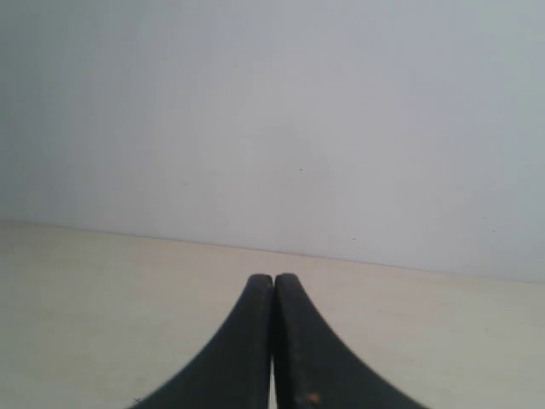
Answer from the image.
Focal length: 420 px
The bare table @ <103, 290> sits 63 centimeters from the camera.
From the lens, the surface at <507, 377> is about 44 centimeters away.
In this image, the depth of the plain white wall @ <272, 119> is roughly 67 centimeters.
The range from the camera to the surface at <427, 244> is 65 centimeters.
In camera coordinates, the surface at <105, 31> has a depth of 72 centimeters.
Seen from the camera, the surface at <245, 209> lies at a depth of 74 centimeters.
